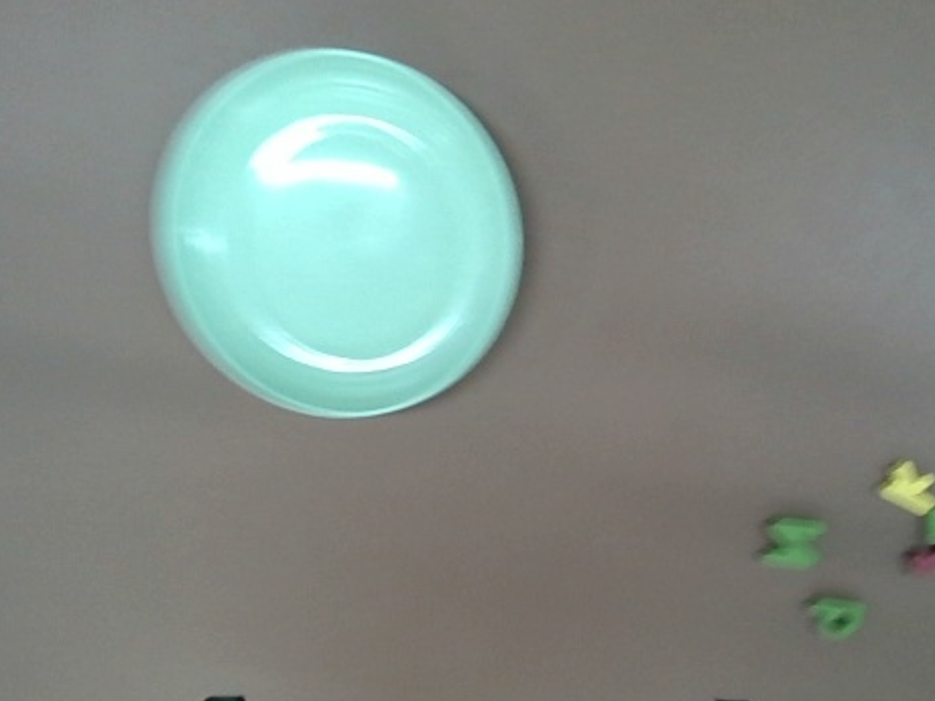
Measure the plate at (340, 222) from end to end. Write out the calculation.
Physical span ≈ 20.6 cm
Endpoints: (153, 232), (521, 232)
Apparent span = 521 − 153 = 368 px
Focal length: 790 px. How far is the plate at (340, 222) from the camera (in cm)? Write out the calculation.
Depth = focal length × physical span / apparent span = 790 × 20.6 / 368 = 44.2 cm
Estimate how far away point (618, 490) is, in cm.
50.2
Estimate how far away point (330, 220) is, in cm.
45.5
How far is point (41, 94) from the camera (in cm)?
44.3
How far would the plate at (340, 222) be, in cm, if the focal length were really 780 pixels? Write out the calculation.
Depth = focal length × physical span / apparent span = 780 × 20.6 / 368 = 43.7 cm
